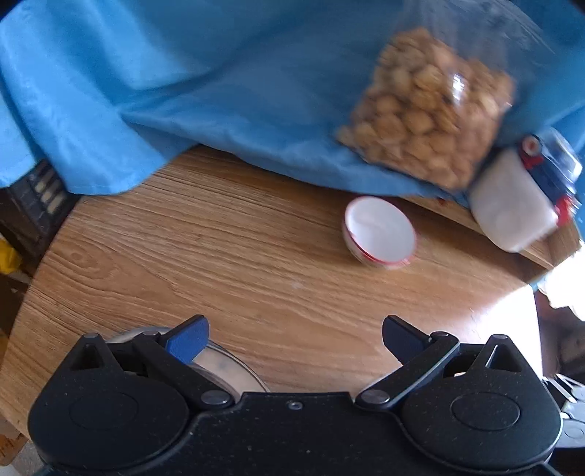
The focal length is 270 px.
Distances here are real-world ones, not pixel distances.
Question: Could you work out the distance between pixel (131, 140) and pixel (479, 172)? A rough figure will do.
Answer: They're about 419 mm apart.

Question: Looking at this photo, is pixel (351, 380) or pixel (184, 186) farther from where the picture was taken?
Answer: My answer is pixel (184, 186).

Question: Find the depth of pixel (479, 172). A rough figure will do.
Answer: Estimated at 268 mm.

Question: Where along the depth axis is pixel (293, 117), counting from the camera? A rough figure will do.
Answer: Approximately 285 mm.

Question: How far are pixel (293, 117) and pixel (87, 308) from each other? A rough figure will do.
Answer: 294 mm or so.

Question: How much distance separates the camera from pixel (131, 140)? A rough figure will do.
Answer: Its depth is about 260 mm.

